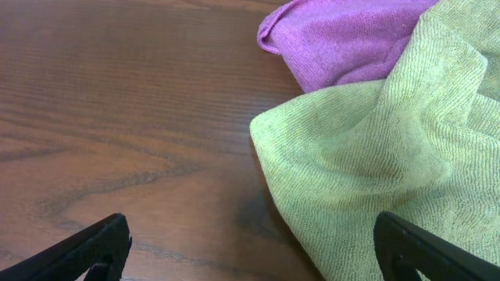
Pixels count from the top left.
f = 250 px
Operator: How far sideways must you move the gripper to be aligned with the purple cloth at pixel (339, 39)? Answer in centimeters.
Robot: Right: 7.7 centimeters
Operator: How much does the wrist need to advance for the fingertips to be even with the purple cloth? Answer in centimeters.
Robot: 16.1 centimeters
